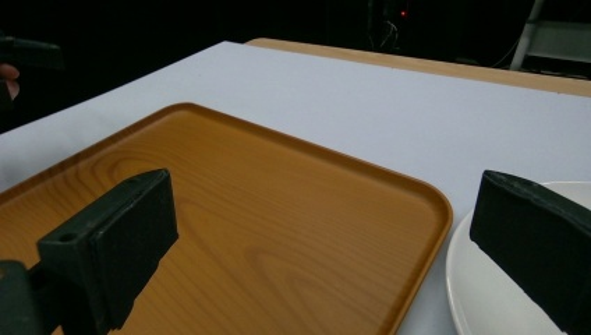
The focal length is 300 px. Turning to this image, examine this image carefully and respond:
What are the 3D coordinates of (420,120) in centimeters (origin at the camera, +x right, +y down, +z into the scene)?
(13.8, -5.1, 33.4)

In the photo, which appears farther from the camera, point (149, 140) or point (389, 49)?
point (389, 49)

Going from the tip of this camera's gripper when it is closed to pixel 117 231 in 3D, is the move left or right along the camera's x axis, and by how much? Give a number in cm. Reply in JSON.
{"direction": "left", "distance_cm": 4.6}

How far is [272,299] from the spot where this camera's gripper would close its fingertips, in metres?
0.12

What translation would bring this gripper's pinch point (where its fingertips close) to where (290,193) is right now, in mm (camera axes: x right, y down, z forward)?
(-13, 16, 156)

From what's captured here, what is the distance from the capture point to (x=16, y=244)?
265 mm

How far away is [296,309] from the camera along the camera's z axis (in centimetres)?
18.6

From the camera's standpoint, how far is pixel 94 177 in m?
0.33

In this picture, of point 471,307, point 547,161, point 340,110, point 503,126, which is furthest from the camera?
point 340,110

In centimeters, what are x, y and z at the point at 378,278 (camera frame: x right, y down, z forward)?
(5.4, 7.1, 19.4)

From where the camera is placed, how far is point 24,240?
0.878 feet

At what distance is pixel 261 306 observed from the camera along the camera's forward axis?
191 mm

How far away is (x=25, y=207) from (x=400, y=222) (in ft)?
1.18

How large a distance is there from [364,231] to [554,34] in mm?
1593

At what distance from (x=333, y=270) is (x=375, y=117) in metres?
0.20

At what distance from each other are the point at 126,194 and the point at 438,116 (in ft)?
1.10

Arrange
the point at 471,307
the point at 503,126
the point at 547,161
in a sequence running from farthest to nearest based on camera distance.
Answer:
the point at 503,126, the point at 547,161, the point at 471,307

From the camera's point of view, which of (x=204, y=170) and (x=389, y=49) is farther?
(x=389, y=49)

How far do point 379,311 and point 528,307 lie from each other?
0.268ft

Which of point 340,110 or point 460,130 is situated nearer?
point 460,130

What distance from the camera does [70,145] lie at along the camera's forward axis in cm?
40.0

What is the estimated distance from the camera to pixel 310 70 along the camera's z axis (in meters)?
0.48

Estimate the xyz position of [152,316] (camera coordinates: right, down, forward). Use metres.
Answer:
(-0.092, 0.097, 0.195)

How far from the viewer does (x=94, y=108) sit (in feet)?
1.60

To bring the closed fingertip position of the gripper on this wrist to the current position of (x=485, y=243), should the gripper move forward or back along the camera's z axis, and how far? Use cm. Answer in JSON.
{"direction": "back", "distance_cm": 3.8}

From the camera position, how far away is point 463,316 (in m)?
0.16

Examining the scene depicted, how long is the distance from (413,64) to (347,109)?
0.20m
